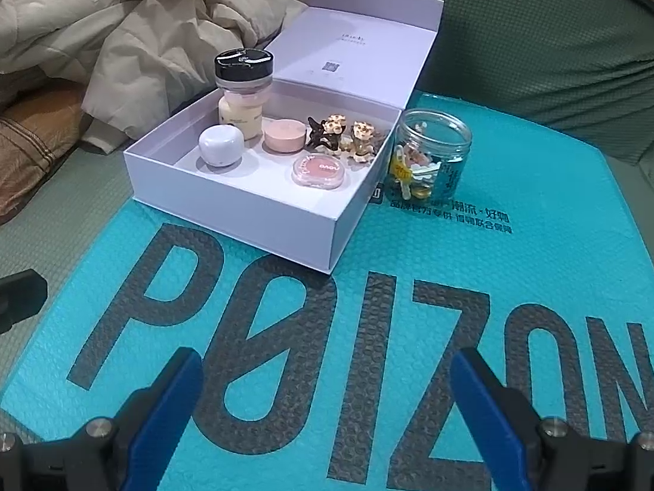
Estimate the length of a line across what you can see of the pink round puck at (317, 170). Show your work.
Physical size ≈ 5.4 cm
Endpoints: (293, 167), (344, 174)
Size in pixels = √((344 - 293)² + (174 - 167)²) = 51 px
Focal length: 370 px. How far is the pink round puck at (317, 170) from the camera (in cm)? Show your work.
Depth = focal length · physical size / size in pixels = 370 · 5.4 / 51 = 39.2 cm
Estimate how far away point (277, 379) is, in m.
0.242
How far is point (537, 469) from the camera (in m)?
0.060
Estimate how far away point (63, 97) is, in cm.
39.1
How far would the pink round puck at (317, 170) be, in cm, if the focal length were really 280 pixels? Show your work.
Depth = focal length · physical size / size in pixels = 280 · 5.4 / 51 = 29.6 cm
